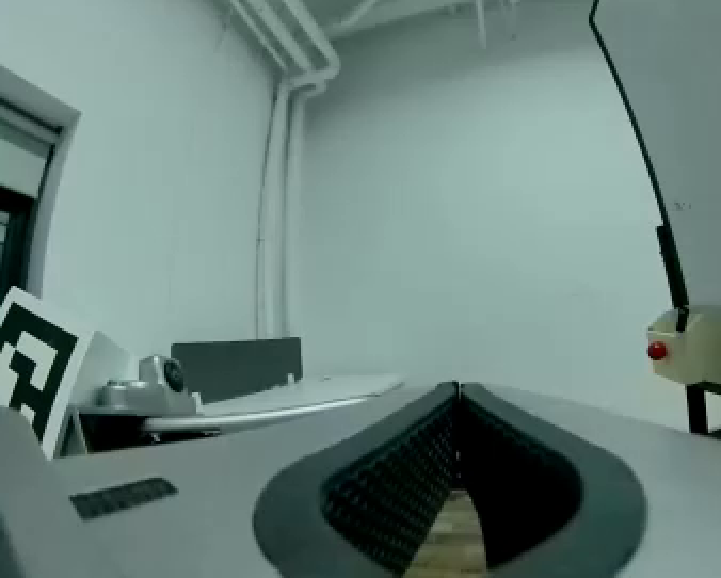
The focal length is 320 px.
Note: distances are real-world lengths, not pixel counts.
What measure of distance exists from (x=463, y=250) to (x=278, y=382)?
1395mm

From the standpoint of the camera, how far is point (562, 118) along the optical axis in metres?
1.64

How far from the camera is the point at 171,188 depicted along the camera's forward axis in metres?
1.59

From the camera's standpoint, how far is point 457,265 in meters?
1.97

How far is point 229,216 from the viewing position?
1962 millimetres

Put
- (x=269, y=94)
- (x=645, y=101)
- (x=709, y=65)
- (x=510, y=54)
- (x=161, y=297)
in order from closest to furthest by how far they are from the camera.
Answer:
(x=709, y=65)
(x=645, y=101)
(x=161, y=297)
(x=510, y=54)
(x=269, y=94)

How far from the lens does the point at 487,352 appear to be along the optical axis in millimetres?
1885

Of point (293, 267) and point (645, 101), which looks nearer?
point (645, 101)

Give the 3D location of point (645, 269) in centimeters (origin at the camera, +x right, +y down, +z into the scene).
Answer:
(165.5, -3.7, 143.6)

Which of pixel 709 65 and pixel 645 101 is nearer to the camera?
pixel 709 65

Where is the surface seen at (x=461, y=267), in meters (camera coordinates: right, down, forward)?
(0.626, -0.122, 1.952)

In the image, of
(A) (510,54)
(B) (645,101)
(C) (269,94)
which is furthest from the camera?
(C) (269,94)

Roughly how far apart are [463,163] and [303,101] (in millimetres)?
1419

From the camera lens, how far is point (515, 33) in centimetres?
176.2

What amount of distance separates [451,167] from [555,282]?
3.362 ft

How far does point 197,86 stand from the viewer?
5.346 ft

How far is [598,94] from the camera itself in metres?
1.51

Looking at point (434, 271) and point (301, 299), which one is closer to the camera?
point (434, 271)

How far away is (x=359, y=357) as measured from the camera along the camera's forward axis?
2259 mm

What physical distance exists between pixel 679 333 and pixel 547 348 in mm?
1517

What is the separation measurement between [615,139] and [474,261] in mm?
1261

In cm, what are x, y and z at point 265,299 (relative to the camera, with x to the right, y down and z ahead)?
(-60.2, 7.5, 212.9)

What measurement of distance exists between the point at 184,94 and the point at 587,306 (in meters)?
2.61
